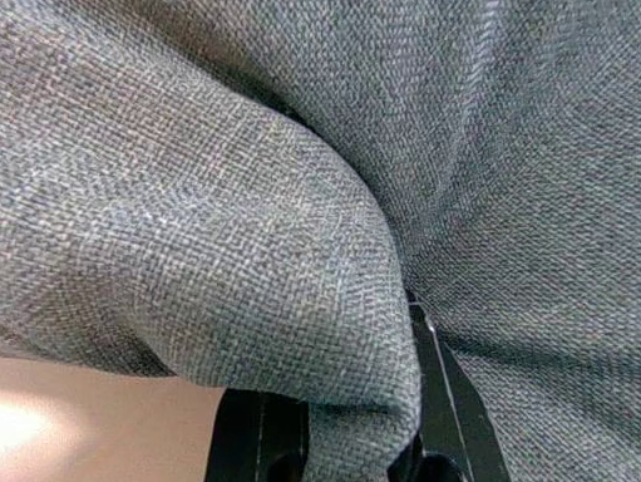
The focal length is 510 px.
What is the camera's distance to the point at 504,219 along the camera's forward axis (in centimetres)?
8.5

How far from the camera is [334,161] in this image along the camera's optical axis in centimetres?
6.6

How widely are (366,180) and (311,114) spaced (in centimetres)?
1.3

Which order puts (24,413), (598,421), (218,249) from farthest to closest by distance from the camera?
(24,413) > (598,421) > (218,249)

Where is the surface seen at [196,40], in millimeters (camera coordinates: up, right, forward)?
(25, -16, 64)

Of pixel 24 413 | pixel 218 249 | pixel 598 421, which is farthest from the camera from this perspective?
pixel 24 413

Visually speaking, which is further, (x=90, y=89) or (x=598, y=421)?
(x=598, y=421)

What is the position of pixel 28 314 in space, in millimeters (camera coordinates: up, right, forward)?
(-9, -35, 60)

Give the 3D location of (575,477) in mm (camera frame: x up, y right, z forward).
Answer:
(-39, 42, 84)

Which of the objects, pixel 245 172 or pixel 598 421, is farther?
pixel 598 421

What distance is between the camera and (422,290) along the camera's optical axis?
9.5 centimetres

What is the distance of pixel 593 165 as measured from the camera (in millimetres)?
77

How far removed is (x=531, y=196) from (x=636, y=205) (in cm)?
1.4

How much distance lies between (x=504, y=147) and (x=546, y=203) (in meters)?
0.01

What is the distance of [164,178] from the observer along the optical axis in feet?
0.20

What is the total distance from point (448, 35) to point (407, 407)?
4.7 centimetres

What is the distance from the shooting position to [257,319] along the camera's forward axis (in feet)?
0.18

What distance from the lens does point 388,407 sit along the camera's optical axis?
6.2 centimetres

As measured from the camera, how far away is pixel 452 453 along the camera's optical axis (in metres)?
0.06

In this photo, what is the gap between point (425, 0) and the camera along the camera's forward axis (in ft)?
0.21

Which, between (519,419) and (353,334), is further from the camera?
(519,419)

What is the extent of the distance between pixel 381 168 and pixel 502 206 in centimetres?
2.3
